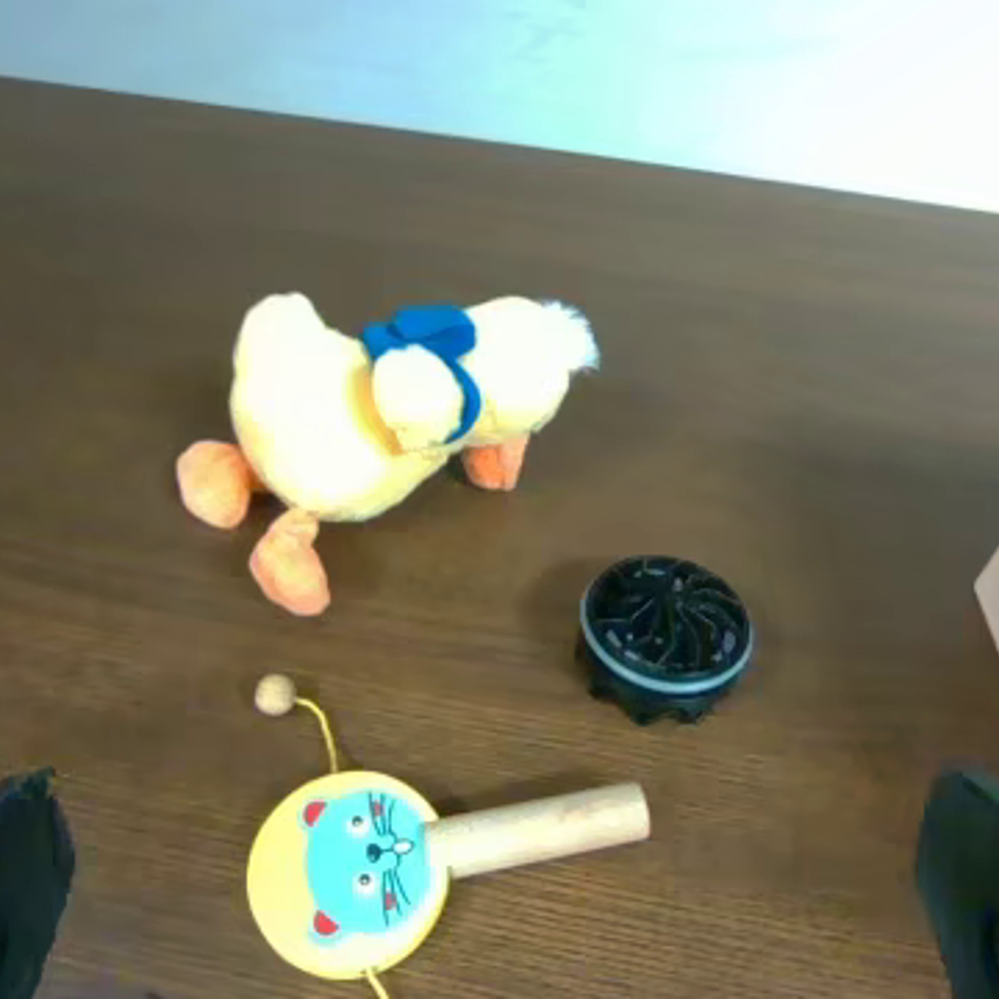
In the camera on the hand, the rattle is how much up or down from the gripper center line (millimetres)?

104 millimeters down

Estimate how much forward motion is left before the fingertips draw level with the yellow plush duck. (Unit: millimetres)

193 millimeters

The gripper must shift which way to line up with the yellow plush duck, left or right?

left

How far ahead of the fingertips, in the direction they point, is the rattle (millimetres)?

90 millimeters

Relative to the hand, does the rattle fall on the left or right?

left

